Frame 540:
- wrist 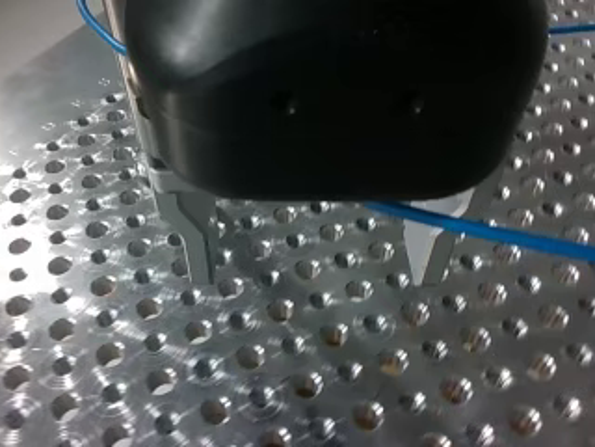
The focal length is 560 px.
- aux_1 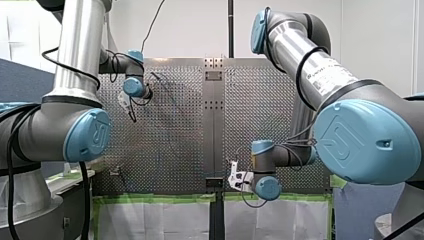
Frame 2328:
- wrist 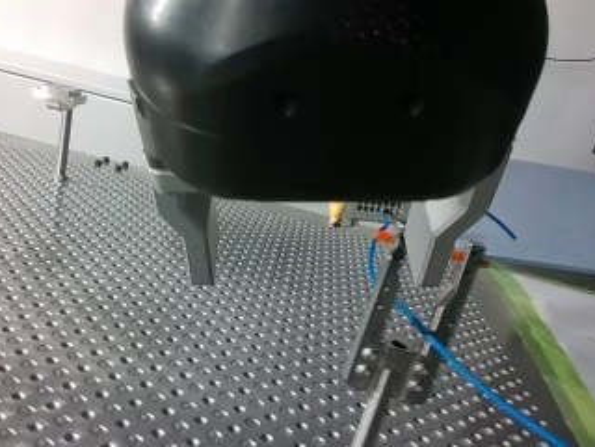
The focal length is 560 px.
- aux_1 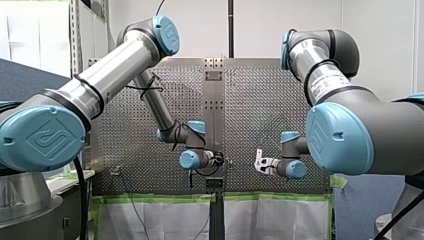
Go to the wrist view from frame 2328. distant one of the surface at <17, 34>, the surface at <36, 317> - The surface at <17, 34>.
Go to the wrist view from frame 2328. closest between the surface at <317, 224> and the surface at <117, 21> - The surface at <317, 224>.
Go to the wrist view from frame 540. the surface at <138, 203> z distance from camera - 0.23 metres.
